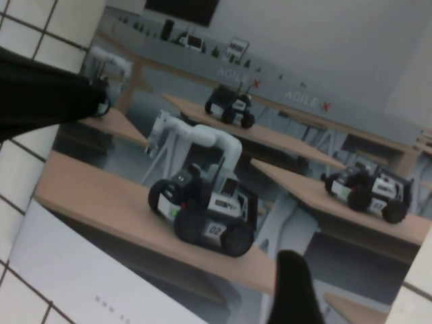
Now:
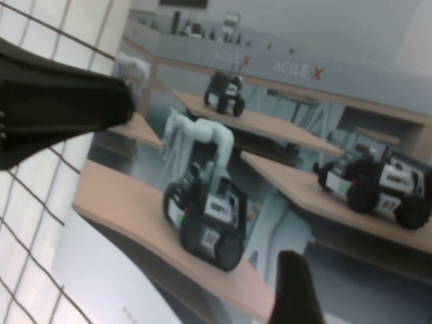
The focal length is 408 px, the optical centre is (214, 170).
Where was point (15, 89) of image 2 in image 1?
out of view
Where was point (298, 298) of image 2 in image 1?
on the gripper
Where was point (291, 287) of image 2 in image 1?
on the gripper
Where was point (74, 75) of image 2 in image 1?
moved
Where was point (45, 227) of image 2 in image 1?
out of view
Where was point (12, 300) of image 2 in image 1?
out of view
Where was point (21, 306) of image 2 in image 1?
out of view
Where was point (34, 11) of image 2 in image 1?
out of view
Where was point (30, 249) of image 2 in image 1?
out of view
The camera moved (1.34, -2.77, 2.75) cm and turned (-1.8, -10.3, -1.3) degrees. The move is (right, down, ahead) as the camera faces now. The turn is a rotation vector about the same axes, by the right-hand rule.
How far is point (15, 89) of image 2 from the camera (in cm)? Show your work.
Match in image 1: out of view, so can't triangulate
Depth ≈ 17.4 cm
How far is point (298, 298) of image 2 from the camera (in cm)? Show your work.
Match in image 1: it moves with the camera, so can't triangulate
Depth ≈ 8.9 cm
